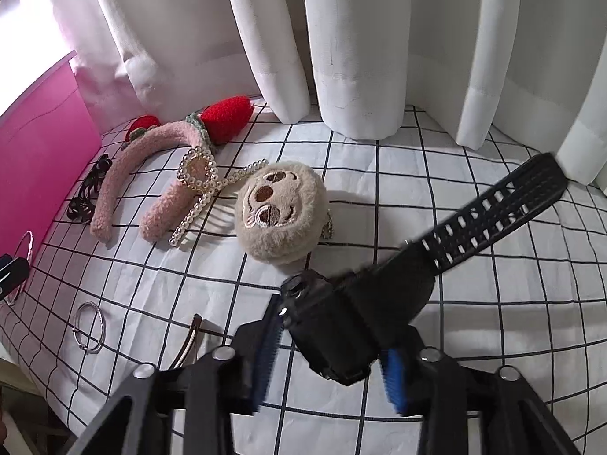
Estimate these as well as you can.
Edge to edge, how wide is the beige plush sloth head charm?
Answer:
2.4 in.
